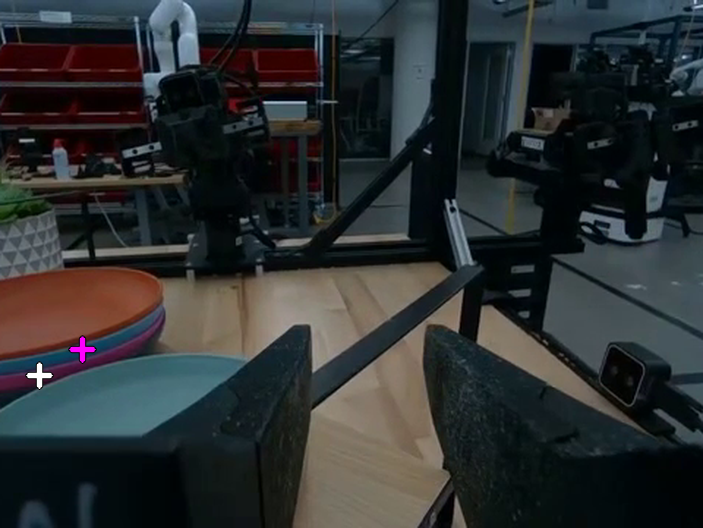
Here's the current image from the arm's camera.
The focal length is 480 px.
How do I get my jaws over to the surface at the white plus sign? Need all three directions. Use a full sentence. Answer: Measured from the fingertips in the gripper frame, the surface at the white plus sign lies 8.4 in to the left, 4.9 in down and 7.2 in forward.
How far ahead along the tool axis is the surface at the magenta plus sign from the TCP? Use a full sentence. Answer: Counting only the direction the gripper points, the surface at the magenta plus sign is ahead of the jaw tips by 7.9 in.
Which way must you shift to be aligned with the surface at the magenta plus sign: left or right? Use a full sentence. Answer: In this image, the surface at the magenta plus sign sits on the gripper's left.
